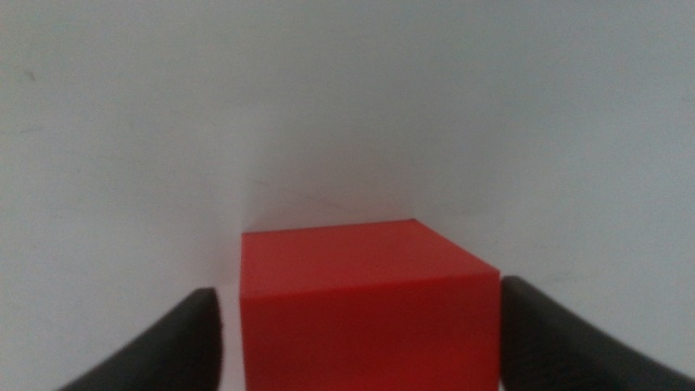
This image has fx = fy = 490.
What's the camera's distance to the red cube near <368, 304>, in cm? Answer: It's 9.8 cm away.
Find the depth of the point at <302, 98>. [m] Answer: 0.135 m from the camera.
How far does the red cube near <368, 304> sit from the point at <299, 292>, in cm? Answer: Around 1.4 cm, point to point.
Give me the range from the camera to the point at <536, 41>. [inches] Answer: Looks like 5.9 in.
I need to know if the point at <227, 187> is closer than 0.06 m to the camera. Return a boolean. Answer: false
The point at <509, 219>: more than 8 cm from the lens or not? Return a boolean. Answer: true
